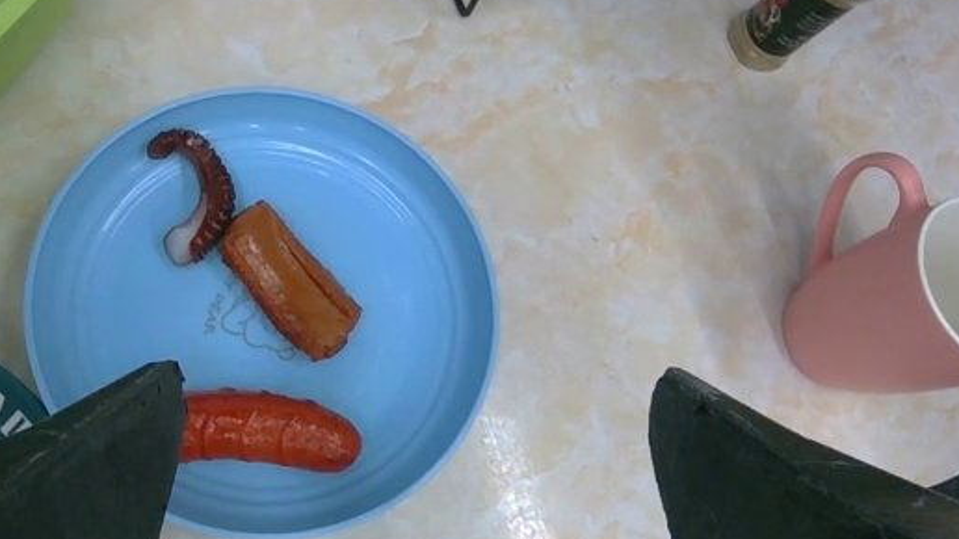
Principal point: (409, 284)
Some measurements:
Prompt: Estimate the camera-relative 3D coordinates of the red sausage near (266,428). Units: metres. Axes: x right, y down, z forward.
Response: [-0.057, 0.058, 0.322]

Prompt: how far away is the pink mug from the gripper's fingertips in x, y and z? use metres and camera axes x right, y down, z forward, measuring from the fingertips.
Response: [0.219, -0.008, 0.185]

